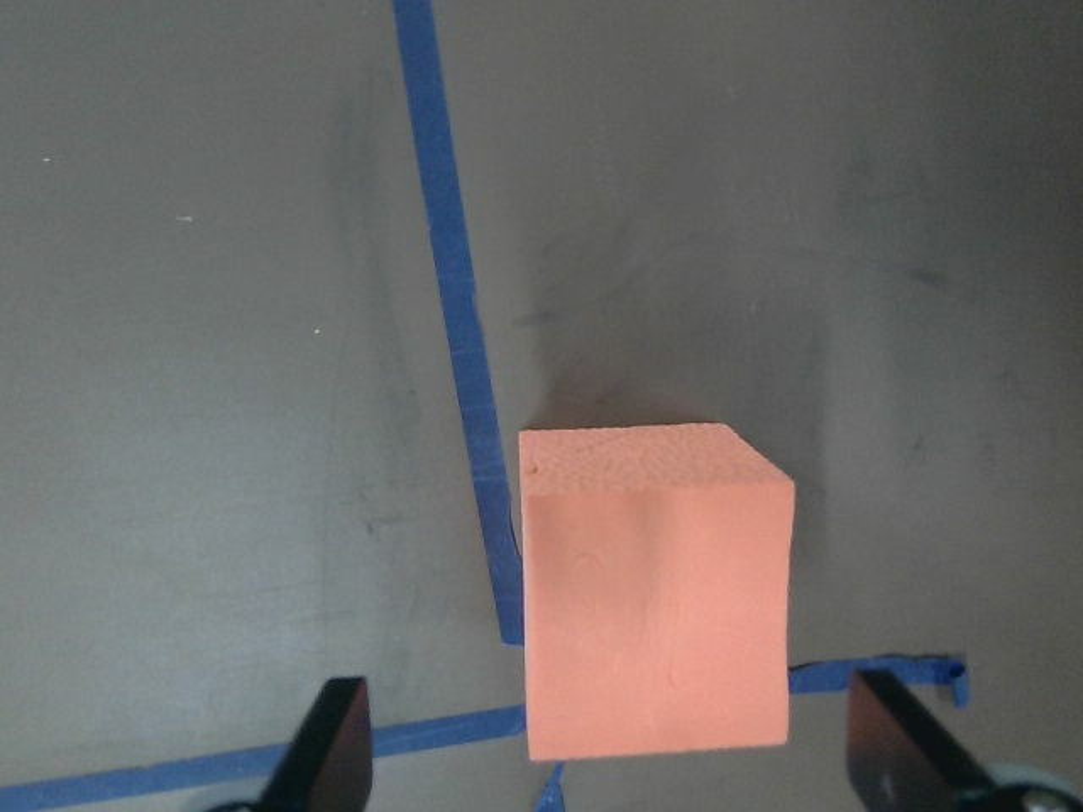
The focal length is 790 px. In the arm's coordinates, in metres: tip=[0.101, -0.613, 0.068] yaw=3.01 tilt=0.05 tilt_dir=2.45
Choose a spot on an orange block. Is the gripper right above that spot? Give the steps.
Orange block: pixel (657, 591)
Spot straight below the gripper: (596, 661)
Offset right in the image ≈ 0.013 m
Offset up in the image ≈ 0.016 m
Image right, in the arm's axes = (cos(yaw), sin(yaw)) = (cos(3.01), sin(3.01)) = (-0.991, 0.131)
Image up, in the arm's axes = (-sin(yaw), cos(yaw)) = (-0.131, -0.991)
Move = offset right × image right + offset up × image up = 0.013 × (-0.991, 0.131) + 0.016 × (-0.131, -0.991) = (-0.015, -0.014) m
Target = tip + move = (0.101, -0.613) + (-0.015, -0.014) = (0.086, -0.627) m
Distance to move = √((-0.015)² + (-0.014)²) = 0.021 m
Lined up (within 0.02 m)? 0.021 ≥ 0.02, so no
